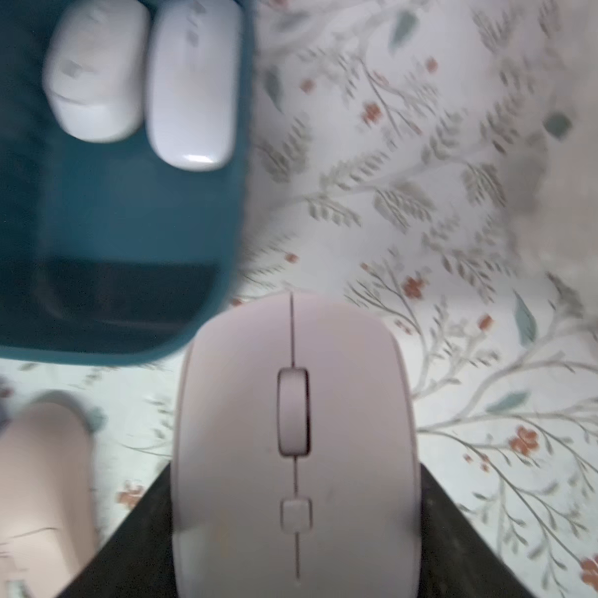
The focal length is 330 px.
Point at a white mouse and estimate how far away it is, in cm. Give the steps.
Position in the image: (196, 32)
Endpoints: (148, 80), (237, 87)
Size in the image = sqrt((237 - 148)^2 + (87 - 80)^2) = 89 px
Actual size ≈ 5.6 cm
Depth = focal length * actual size / size in the image = 330 * 5.6 / 89 = 20.8 cm
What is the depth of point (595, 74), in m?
0.138
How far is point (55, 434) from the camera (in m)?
0.206
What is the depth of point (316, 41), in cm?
23.6
